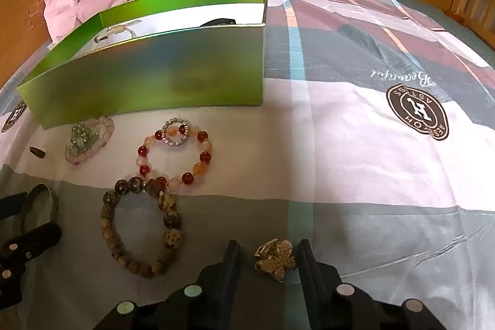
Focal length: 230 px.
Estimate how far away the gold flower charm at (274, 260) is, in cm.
12.4
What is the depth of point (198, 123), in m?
0.172
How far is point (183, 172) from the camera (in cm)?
15.0
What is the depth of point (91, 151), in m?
0.157
